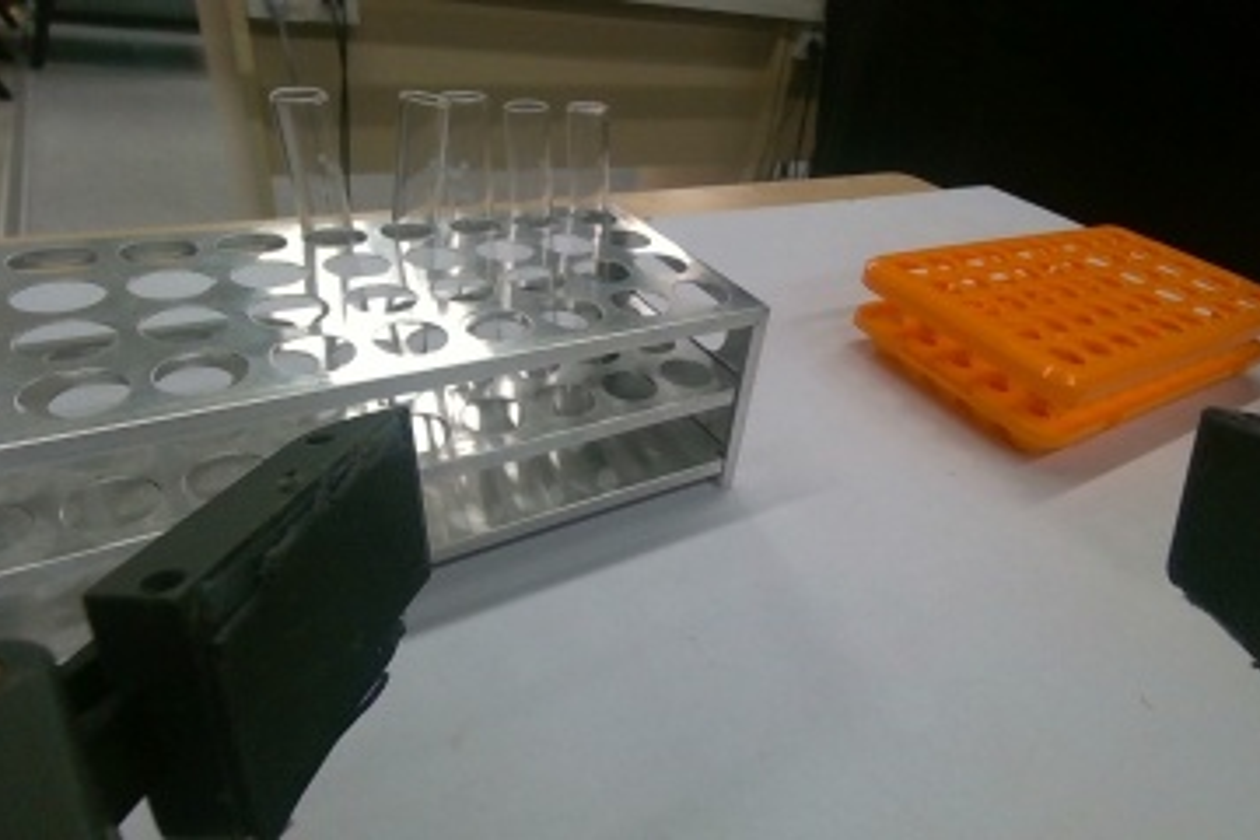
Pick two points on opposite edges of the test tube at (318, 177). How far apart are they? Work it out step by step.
Physical size ≈ 4.6 cm
Endpoints: (297, 88), (333, 241)
Size in the image = sqrt((333 - 297)^2 + (241 - 88)^2) = 157 px
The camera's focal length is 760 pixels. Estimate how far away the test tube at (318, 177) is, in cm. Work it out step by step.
Depth = focal length * physical size / size in the image = 760 * 4.6 / 157 = 22.3 cm
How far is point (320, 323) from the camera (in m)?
0.198
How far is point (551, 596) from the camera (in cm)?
22.8
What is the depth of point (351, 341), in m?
0.193
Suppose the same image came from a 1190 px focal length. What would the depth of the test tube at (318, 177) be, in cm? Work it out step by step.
Depth = focal length * physical size / size in the image = 1190 * 4.6 / 157 = 34.9 cm
